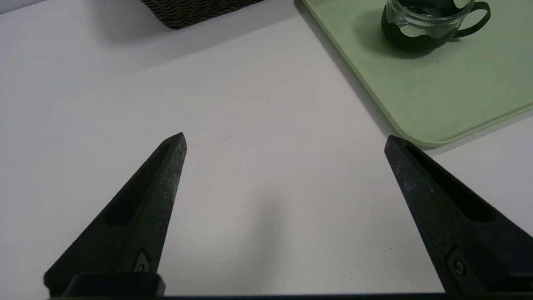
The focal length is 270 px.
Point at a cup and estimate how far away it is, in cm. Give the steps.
Location: (421, 22)
Endpoints: (381, 26), (483, 26)
Apparent size = 483 - 381 = 102 px
Actual size ≈ 9.9 cm
Depth = focal length * actual size / apparent size = 270 * 9.9 / 102 = 26.2 cm
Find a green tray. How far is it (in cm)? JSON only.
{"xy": [448, 92], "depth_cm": 25.9}
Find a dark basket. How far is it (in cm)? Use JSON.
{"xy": [178, 13], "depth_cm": 31.6}
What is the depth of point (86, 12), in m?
0.378
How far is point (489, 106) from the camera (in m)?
0.248
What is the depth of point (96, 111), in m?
0.295
